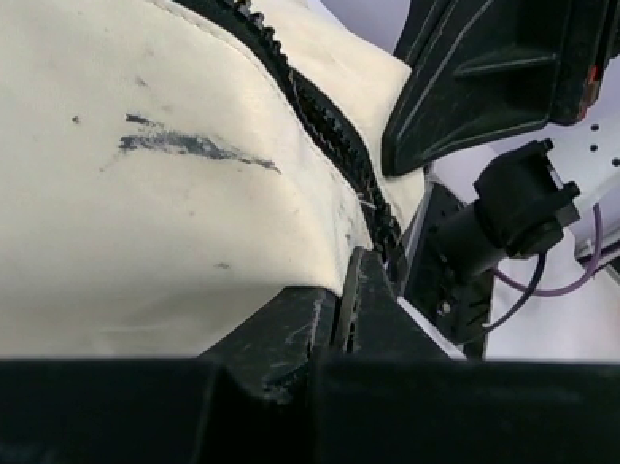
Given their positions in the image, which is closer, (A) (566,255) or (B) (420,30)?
(B) (420,30)

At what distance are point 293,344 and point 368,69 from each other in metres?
0.099

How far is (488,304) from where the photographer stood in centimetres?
62.7

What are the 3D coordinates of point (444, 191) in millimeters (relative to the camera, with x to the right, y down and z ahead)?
(151, -46, 691)

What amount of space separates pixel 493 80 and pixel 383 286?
0.116 m

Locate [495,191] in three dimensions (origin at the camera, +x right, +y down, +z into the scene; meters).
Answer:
(0.166, -0.036, 0.545)

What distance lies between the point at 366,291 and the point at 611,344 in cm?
79.8

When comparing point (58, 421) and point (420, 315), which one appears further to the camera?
point (420, 315)

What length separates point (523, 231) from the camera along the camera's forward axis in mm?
527

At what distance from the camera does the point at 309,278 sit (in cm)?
11.8

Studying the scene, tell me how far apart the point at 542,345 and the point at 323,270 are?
619 millimetres

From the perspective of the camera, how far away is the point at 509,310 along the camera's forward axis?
66.2cm

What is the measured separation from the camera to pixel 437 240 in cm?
60.6

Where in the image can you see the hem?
[339, 237]

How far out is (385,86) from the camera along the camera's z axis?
0.553 ft

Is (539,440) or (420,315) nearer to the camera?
(539,440)

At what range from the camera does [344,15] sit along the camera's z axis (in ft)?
2.618

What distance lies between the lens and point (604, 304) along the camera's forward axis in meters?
0.856
